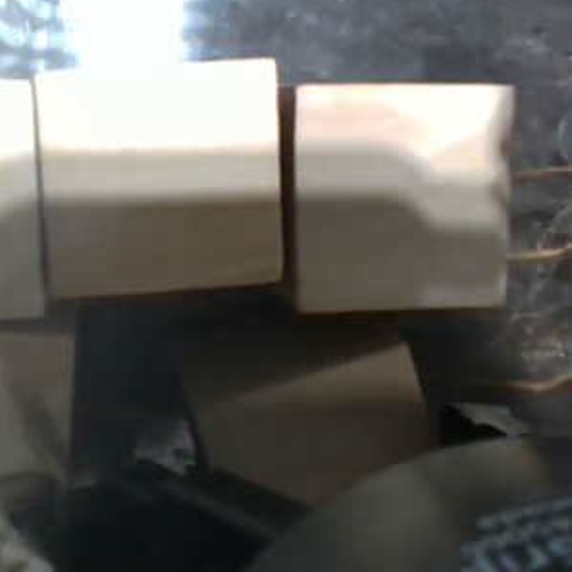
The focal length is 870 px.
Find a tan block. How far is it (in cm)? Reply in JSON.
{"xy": [397, 145], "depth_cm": 18.5}
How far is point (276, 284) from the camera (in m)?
0.192
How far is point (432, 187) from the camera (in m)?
0.187
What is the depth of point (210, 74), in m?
0.180
